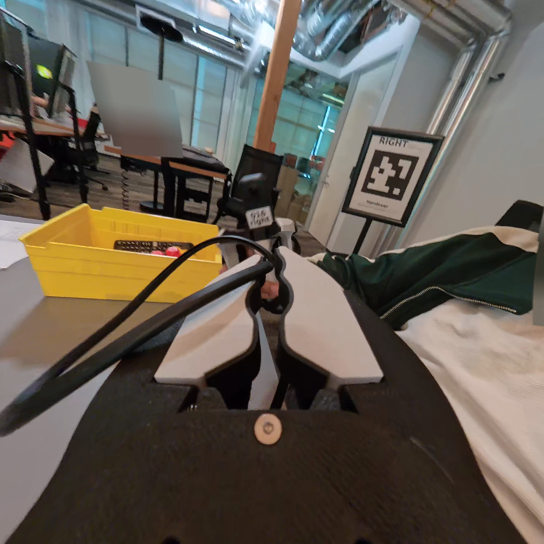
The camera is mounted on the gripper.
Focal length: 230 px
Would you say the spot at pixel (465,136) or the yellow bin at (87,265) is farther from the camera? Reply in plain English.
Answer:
The more distant is the spot at pixel (465,136).
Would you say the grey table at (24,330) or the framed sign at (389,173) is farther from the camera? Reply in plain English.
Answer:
The more distant is the framed sign.
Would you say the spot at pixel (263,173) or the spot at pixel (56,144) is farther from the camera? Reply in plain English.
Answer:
The more distant is the spot at pixel (56,144).
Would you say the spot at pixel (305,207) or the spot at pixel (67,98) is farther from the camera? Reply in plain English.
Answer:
The more distant is the spot at pixel (305,207).
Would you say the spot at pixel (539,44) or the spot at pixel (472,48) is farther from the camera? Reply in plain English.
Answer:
The more distant is the spot at pixel (472,48).
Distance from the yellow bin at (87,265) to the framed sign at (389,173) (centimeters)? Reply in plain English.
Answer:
My estimate is 93 cm.
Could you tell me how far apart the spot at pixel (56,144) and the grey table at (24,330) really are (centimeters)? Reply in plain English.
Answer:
Roughly 406 cm.
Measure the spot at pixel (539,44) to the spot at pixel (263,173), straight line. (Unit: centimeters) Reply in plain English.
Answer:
My estimate is 246 cm.
